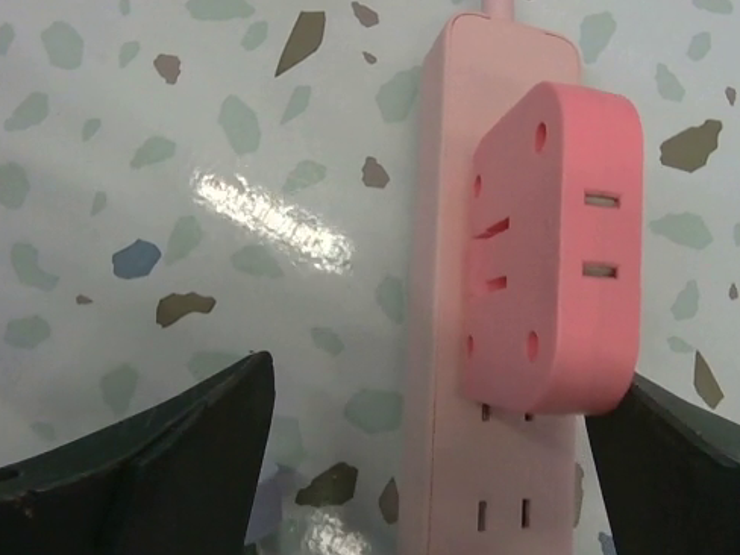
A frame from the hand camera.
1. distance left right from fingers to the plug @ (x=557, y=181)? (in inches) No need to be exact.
Looks like 1 in right.
